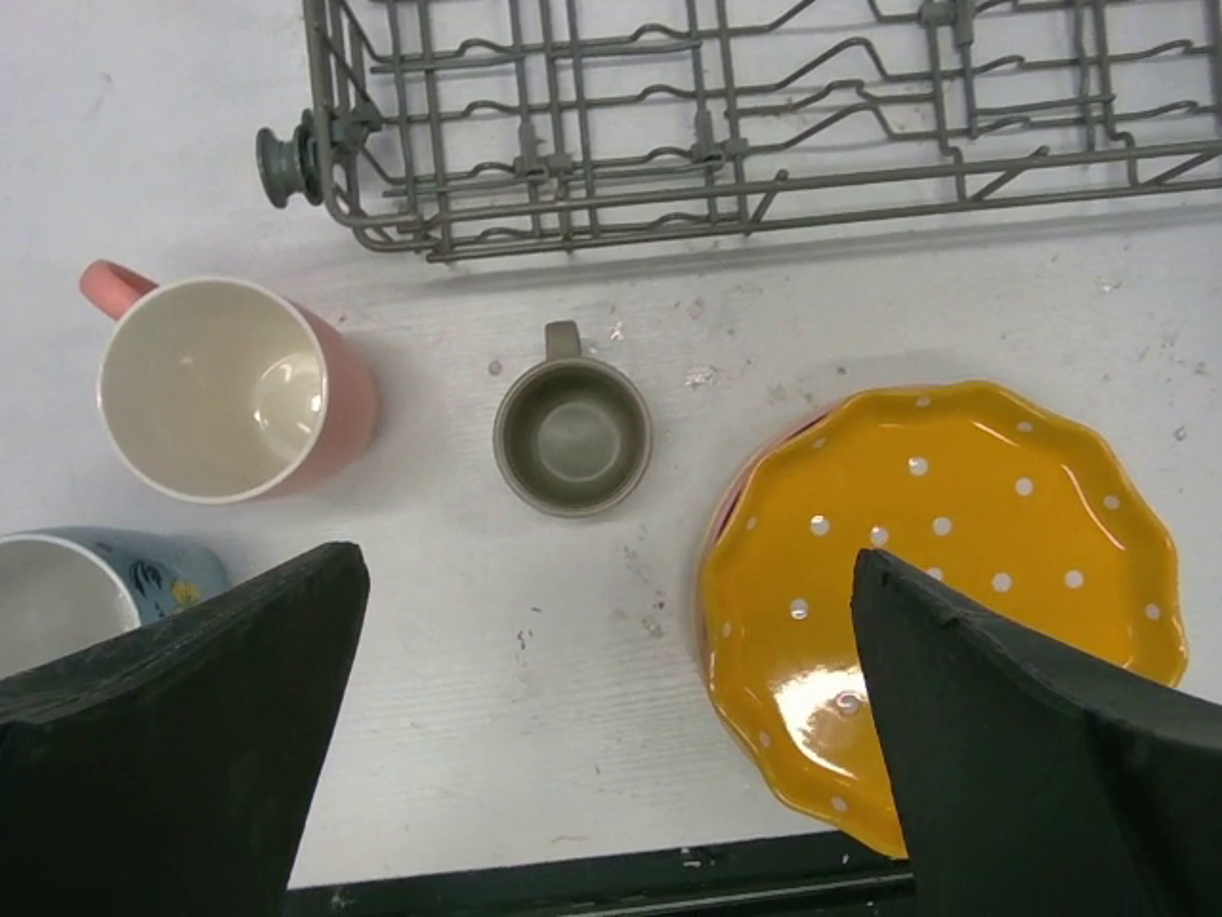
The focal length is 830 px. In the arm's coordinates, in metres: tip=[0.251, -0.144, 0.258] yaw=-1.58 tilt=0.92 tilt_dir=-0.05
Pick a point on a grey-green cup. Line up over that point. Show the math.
Grey-green cup: at (575, 419)
Spot straight below the gripper: (602, 520)
Error right in the picture ≈ -0.013 m
Error up in the picture ≈ 0.047 m
Picture right, in the arm's axes = (cos(yaw), sin(yaw)) = (cos(-1.58), sin(-1.58)) = (-0.009, -1.000)
Picture up, in the arm's axes = (-sin(yaw), cos(yaw)) = (1.000, -0.009)
Move = error right × picture right + error up × picture up = -0.013 × (-0.009, -1.000) + 0.047 × (1.000, -0.009) = (0.047, 0.013) m
Target = tip + move = (0.251, -0.144) + (0.047, 0.013) = (0.298, -0.131) m
Distance to move = √(0.047² + 0.013²) = 0.049 m
Lined up before the move (within 0.02 m)? 0.049 ≥ 0.02, so no
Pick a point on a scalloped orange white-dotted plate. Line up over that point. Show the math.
Scalloped orange white-dotted plate: at (946, 476)
Spot straight below the gripper: (602, 520)
Error right in the picture ≈ 0.146 m
Error up in the picture ≈ 0.020 m
Picture right, in the arm's axes = (cos(yaw), sin(yaw)) = (cos(-1.58), sin(-1.58)) = (-0.009, -1.000)
Picture up, in the arm's axes = (-sin(yaw), cos(yaw)) = (1.000, -0.009)
Move = error right × picture right + error up × picture up = 0.146 × (-0.009, -1.000) + 0.020 × (1.000, -0.009) = (0.019, -0.146) m
Target = tip + move = (0.251, -0.144) + (0.019, -0.146) = (0.270, -0.290) m
Distance to move = √(0.019² + (-0.146)²) = 0.147 m
Lined up before the move (within 0.02 m)? 0.147 ≥ 0.02, so no
